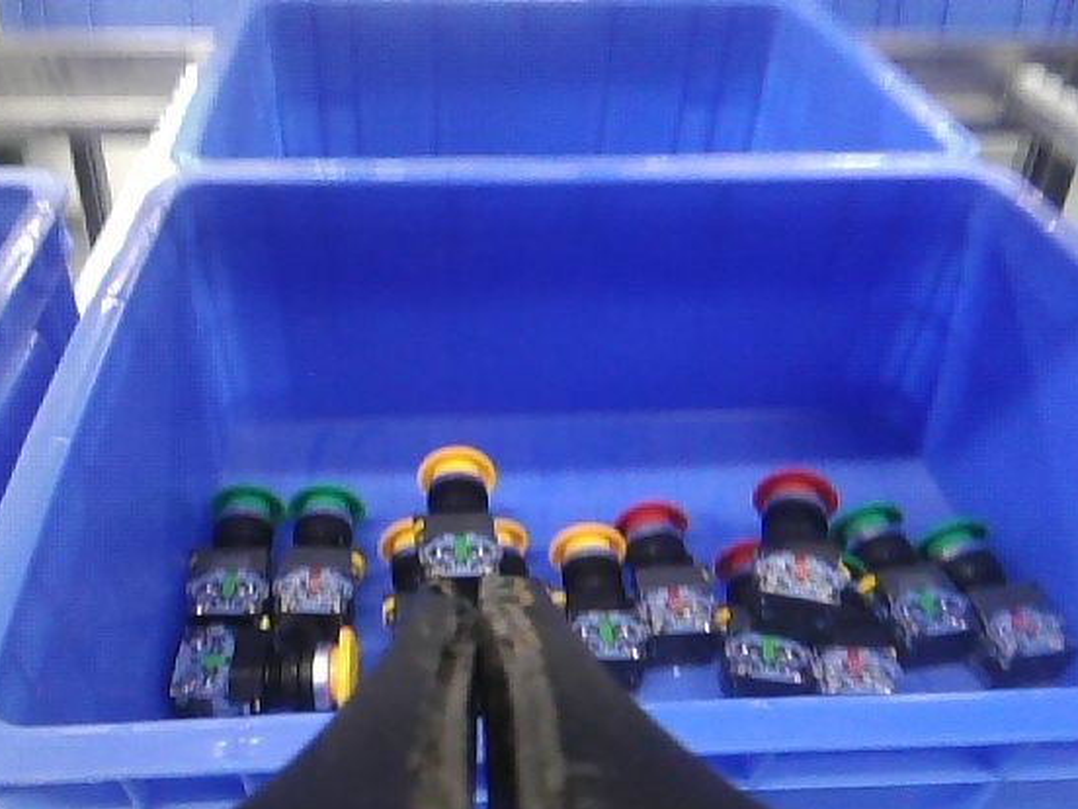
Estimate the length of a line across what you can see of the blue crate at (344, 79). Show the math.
True span ≈ 43.1 cm
Edges: (201, 81), (902, 74)
Apparent span = √((902 − 201)² + (81 − 74)²) = 701 px
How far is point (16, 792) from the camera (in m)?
0.244
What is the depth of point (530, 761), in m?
0.084
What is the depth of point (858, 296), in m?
0.532
